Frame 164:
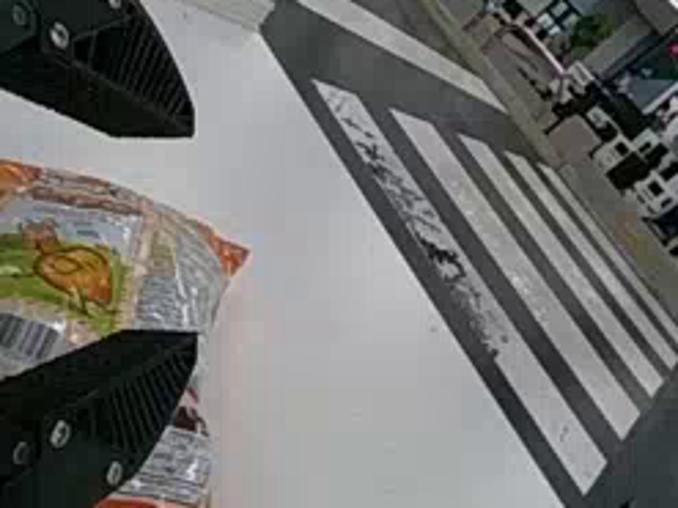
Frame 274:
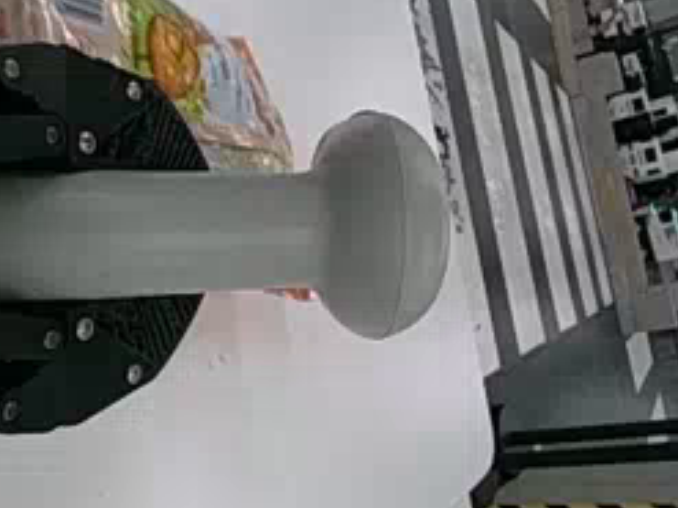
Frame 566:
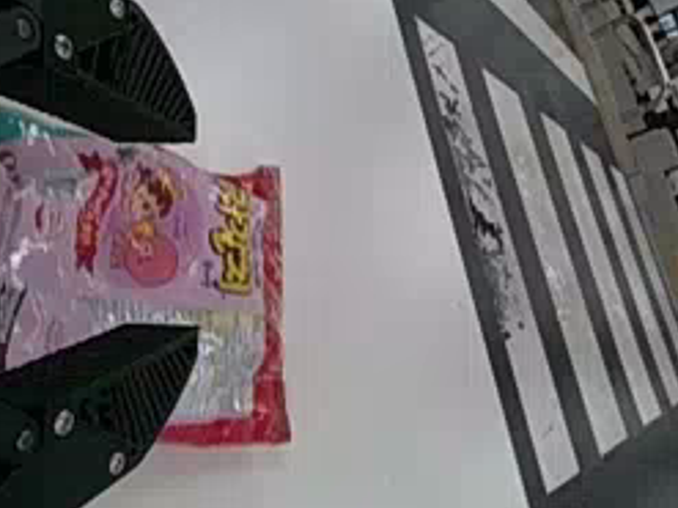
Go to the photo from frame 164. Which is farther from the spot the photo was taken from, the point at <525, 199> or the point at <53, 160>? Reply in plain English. Probably the point at <525, 199>.
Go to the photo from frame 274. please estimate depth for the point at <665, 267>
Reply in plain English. Roughly 8.74 m from the viewpoint.
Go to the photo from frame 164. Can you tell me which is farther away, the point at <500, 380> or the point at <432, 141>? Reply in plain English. The point at <432, 141> is further.
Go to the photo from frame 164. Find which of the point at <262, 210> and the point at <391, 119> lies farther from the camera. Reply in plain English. the point at <391, 119>
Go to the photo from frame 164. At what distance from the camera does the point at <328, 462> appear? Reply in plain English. It's roughly 0.41 m from the lens.
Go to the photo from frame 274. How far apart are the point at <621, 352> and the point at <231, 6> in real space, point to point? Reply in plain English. My estimate is 6.13 m.
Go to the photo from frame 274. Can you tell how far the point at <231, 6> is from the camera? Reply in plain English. 0.42 m or so.
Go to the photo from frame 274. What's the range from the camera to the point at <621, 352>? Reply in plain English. 5.71 m or so.
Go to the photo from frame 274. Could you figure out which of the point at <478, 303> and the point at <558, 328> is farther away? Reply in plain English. Looks like the point at <558, 328>.
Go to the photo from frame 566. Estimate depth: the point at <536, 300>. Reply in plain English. I'd say 2.90 m.
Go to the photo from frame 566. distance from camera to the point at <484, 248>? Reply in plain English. The point at <484, 248> sits about 2.62 m away.
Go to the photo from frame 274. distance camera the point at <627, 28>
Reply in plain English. That's 8.15 m.
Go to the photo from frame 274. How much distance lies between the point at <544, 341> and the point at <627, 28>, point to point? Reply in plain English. approx 6.64 m
